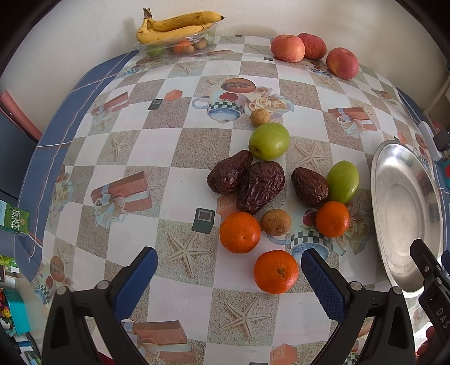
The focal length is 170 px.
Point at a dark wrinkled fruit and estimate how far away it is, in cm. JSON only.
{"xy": [264, 179], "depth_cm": 14.7}
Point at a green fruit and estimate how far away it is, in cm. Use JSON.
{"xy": [269, 141], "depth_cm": 15.6}
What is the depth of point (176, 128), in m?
0.21
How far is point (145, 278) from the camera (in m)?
0.09
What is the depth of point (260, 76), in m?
0.23
